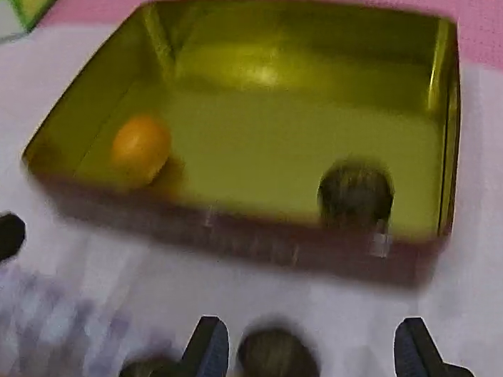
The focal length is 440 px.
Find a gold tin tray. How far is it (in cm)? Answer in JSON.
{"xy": [242, 18], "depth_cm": 30.2}
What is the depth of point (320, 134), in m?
0.274
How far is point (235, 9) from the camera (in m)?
0.296
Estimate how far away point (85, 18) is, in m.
0.391
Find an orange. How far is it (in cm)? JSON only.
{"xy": [142, 150], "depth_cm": 24.3}
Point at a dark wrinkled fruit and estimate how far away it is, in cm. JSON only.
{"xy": [356, 192], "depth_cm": 21.7}
